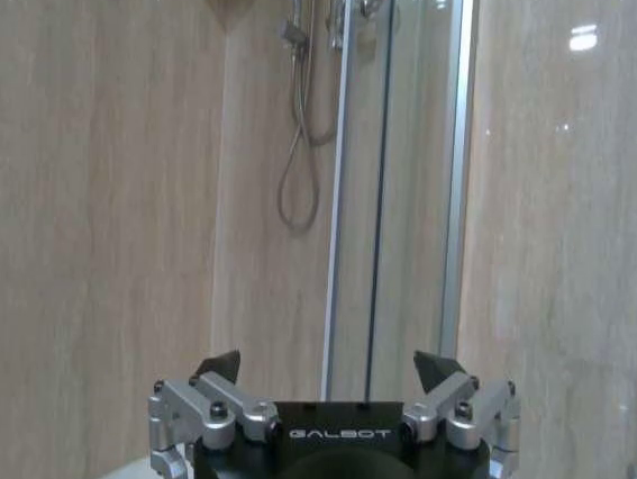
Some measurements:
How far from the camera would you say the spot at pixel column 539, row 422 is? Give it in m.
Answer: about 0.759 m
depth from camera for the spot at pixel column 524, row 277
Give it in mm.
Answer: about 780 mm
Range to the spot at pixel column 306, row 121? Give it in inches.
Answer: about 45.4 in
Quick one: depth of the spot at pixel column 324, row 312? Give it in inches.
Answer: about 42.7 in
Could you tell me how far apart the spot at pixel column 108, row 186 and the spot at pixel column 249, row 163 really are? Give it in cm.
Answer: about 44.3 cm
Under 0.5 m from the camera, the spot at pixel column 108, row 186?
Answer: no
